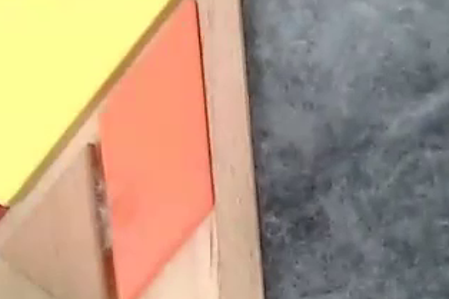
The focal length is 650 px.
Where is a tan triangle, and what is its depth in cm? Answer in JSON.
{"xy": [66, 262], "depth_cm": 16.6}
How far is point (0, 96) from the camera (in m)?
0.159
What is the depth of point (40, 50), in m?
0.158
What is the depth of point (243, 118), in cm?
15.8
